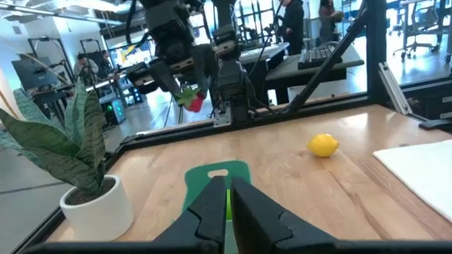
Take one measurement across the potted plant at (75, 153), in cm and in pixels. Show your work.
Physical size ≈ 25.0 cm
Opposite edges: (15, 92), (132, 212)
Size in pixels = √((132 − 15)² + (212 − 92)²) = 168 px
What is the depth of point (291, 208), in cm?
37.6
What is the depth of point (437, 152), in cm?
41.4
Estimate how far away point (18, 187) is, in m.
2.996
